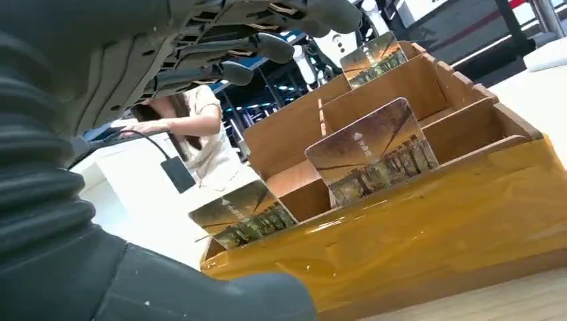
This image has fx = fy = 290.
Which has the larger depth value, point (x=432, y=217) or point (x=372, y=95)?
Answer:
Point (x=372, y=95)
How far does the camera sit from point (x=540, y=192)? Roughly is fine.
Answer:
About 0.12 meters
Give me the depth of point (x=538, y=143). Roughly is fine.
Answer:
About 0.12 meters
